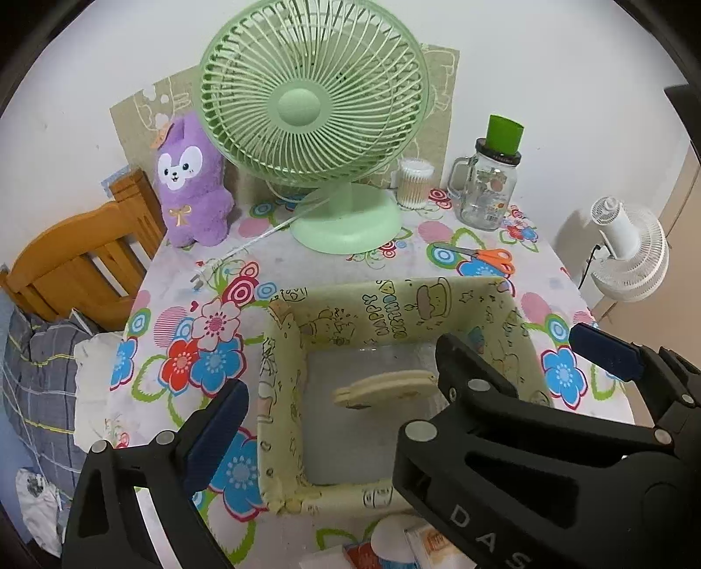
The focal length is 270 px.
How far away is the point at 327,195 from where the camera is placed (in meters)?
0.357

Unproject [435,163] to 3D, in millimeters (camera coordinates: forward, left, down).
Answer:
(436, -152, -267)

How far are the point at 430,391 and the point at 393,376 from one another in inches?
1.77

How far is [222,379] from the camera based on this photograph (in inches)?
10.13

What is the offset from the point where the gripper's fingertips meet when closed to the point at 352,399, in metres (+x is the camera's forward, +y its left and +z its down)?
(0.051, 0.000, 0.031)

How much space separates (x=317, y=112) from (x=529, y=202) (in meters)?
0.583

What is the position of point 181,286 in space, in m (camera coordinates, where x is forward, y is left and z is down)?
(0.337, 0.254, -0.029)

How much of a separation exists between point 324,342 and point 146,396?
0.234m

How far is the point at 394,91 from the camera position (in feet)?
0.536

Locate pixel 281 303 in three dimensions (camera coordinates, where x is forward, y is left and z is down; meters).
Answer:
(0.197, 0.054, -0.002)

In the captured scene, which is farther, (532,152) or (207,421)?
(532,152)

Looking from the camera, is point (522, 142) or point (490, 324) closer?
point (490, 324)

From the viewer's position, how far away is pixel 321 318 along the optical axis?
0.223 metres

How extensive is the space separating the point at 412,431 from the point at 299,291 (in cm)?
15.4

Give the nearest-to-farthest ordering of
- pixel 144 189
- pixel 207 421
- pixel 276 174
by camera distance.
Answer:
1. pixel 207 421
2. pixel 276 174
3. pixel 144 189

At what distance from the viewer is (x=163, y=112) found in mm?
268

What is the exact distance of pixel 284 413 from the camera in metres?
0.168

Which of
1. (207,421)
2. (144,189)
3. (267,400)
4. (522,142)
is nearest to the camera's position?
(207,421)

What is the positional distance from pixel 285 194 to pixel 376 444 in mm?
405

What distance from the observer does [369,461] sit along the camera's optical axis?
0.675ft

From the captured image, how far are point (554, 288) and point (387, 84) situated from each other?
1.158ft

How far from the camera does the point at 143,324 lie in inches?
11.69

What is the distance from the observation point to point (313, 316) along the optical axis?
22.0 centimetres

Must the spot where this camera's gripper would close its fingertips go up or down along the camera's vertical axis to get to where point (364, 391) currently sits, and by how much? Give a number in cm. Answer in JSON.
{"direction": "down", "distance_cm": 2.2}

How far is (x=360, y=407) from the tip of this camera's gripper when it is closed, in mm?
88

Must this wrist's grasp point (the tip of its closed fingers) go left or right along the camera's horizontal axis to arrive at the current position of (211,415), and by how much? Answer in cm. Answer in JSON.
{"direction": "left", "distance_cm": 5.1}

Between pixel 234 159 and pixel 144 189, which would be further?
pixel 144 189
